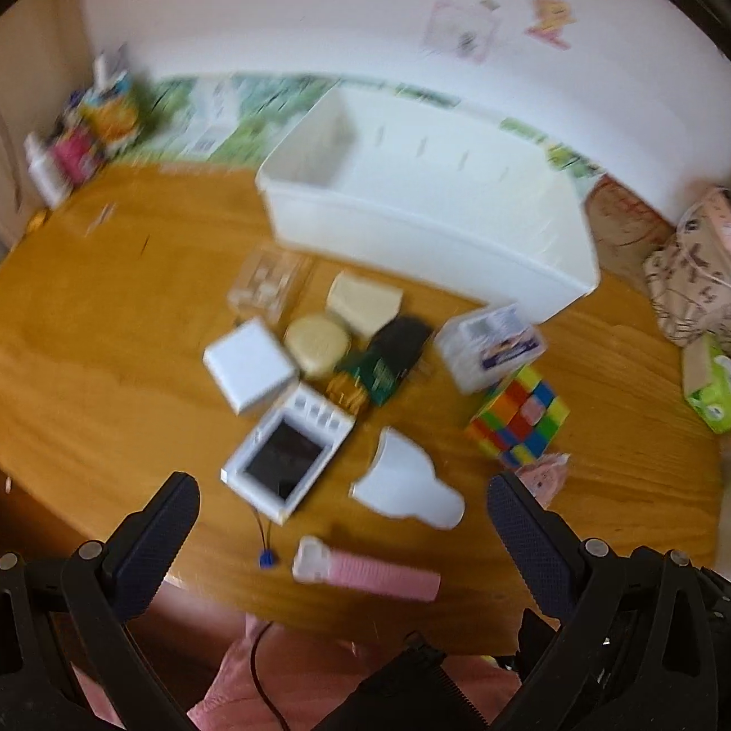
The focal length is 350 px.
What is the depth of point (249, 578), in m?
0.215
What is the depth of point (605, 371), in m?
0.294
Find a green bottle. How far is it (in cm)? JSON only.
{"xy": [368, 378], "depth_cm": 23.0}
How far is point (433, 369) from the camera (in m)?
0.281
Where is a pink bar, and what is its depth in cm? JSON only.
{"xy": [368, 570], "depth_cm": 20.3}
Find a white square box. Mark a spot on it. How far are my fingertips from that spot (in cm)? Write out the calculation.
Where the fingertips would meet: pixel (338, 466), depth ≈ 13.1 cm
White square box: pixel (248, 362), depth ≈ 24.2 cm
Ahead = object depth - fingertip depth = 24.2 - 13.1 = 11.1 cm
Right of the fingertips ≈ -6.5 cm
Down from the fingertips ≈ -4.4 cm
Straight-line distance = sqrt(ahead^2 + right^2 + down^2) = sqrt(11.1^2 + (-6.5)^2 + (-4.4)^2) = 13.6 cm
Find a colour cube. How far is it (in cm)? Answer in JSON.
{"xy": [518, 415], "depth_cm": 21.5}
